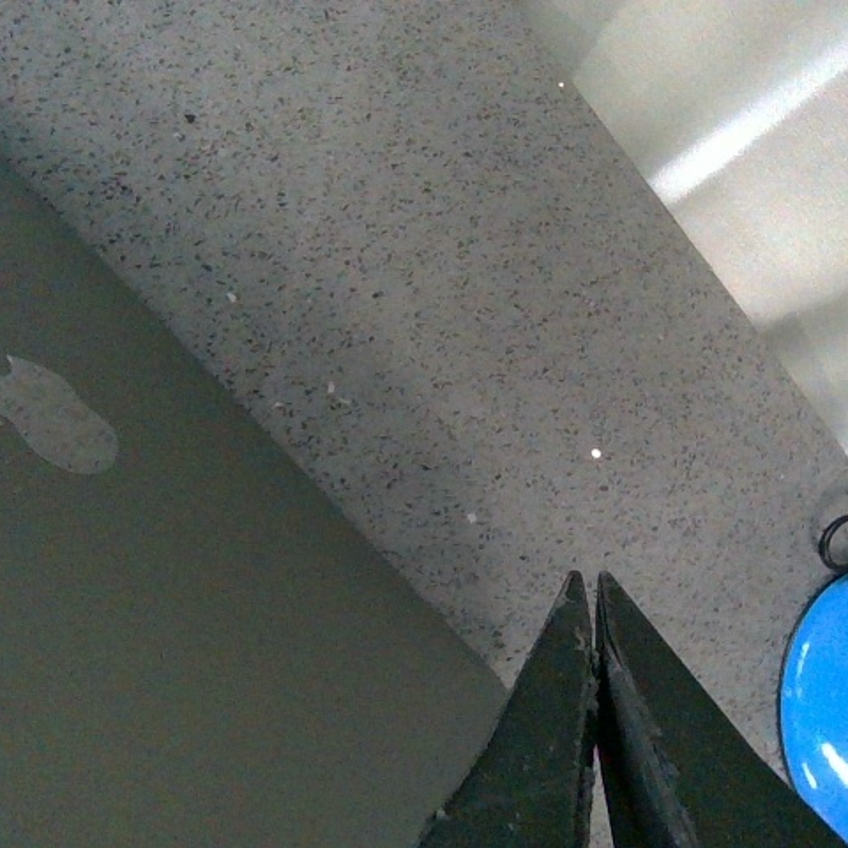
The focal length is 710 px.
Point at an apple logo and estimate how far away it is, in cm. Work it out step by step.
Pixel: (62, 431)
Opposite edges: (25, 438), (56, 375)
Apparent size = sqrt((56 - 25)^2 + (438 - 375)^2) = 70 px
Real size ≈ 2.2 cm
Distance from the camera = focal length * real size / apparent size = 710 * 2.2 / 70 = 22.3 cm
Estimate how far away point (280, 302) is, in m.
0.260
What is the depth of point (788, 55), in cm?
26.7
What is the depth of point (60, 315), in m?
0.227
